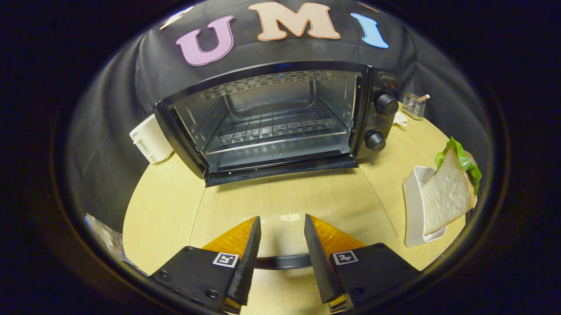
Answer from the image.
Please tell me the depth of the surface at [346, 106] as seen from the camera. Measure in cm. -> 19 cm
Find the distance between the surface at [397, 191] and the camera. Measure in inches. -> 7 in
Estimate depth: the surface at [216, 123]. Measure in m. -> 0.26 m
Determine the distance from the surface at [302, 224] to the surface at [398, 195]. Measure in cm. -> 17 cm
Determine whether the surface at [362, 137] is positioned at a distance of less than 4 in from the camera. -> no
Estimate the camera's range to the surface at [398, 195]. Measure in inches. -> 7 in
